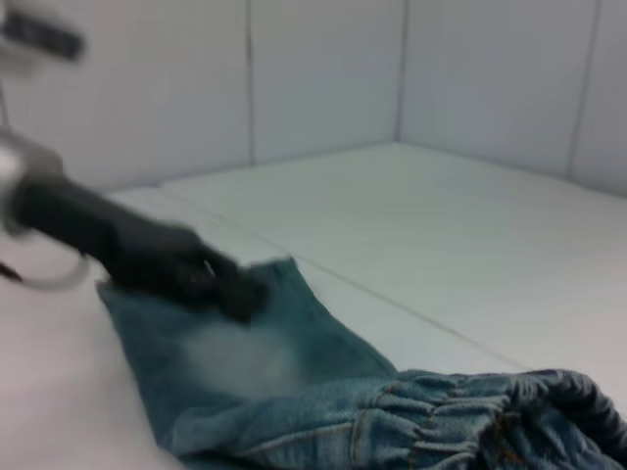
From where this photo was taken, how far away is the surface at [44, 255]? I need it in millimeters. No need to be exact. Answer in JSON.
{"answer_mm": 700}
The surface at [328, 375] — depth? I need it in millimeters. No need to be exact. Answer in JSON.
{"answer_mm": 459}
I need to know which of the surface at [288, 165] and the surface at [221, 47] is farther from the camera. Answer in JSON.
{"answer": "surface at [288, 165]"}
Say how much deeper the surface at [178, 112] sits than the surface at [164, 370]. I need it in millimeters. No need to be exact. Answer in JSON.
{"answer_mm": 477}
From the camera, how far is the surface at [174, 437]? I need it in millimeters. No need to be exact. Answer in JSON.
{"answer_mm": 390}
